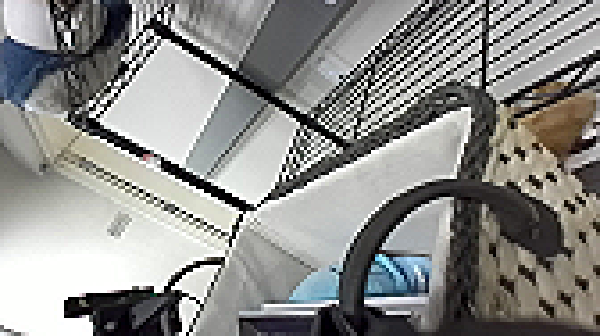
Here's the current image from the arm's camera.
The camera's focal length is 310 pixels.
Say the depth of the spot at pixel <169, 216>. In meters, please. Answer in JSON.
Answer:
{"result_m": 2.87}
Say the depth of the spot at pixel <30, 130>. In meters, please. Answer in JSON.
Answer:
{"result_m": 2.14}
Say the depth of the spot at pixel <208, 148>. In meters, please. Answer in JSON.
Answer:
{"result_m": 1.32}
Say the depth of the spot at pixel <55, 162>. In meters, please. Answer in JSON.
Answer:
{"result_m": 2.59}
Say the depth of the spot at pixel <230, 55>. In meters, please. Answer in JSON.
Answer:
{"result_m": 0.88}
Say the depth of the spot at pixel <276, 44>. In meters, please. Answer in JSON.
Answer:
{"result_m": 0.75}
